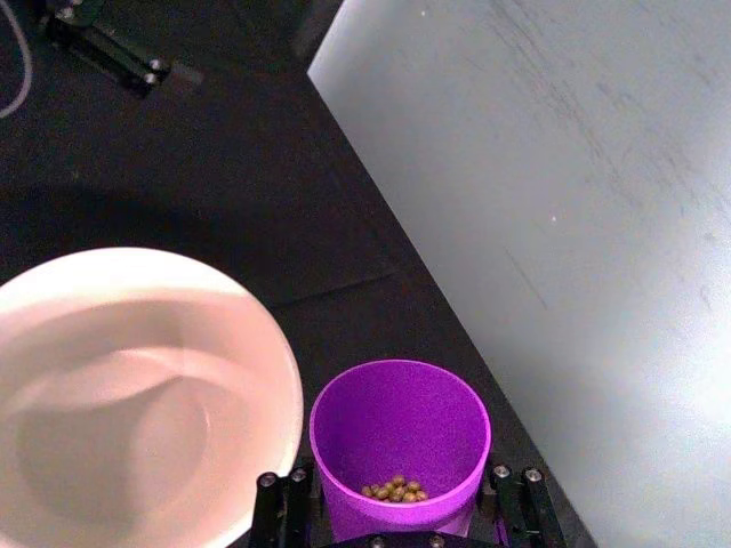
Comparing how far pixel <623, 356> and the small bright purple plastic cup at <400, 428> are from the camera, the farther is pixel <623, 356>.
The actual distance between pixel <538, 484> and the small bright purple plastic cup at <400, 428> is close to 2.0 inches.
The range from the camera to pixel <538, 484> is 5.3 inches.
